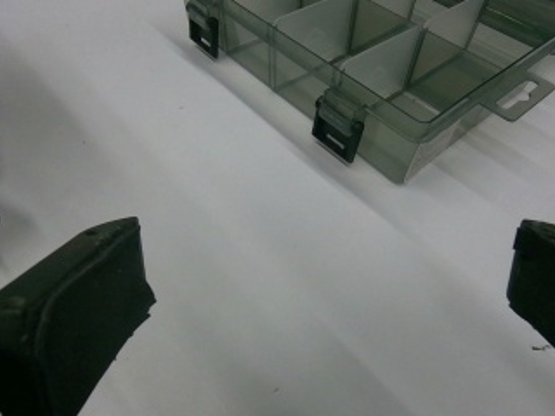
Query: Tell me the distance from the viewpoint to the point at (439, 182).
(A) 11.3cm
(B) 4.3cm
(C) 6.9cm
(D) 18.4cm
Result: (D) 18.4cm
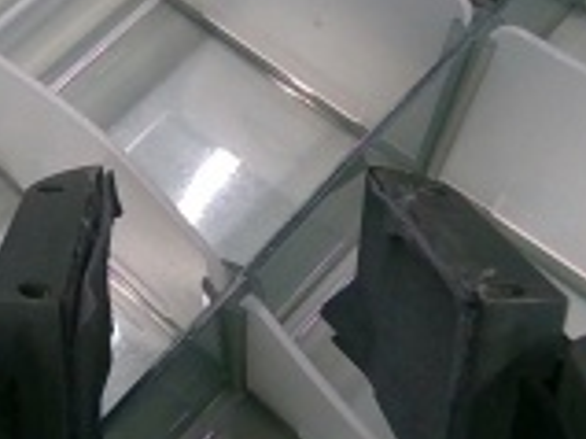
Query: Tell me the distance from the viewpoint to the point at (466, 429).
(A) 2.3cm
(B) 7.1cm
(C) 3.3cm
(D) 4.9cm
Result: (B) 7.1cm
